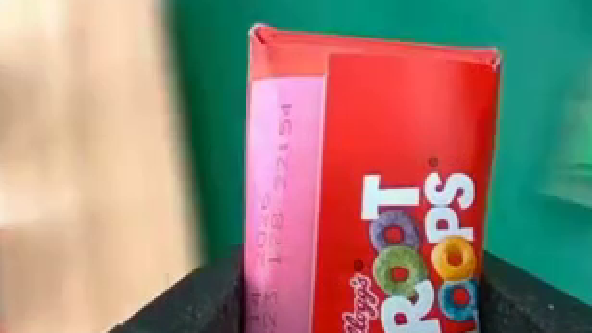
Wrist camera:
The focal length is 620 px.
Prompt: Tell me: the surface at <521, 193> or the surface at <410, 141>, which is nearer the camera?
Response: the surface at <410, 141>

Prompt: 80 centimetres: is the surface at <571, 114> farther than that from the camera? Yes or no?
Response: no

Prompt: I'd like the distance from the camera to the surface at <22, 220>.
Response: 38.6 centimetres

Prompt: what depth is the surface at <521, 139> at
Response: 34.6 centimetres

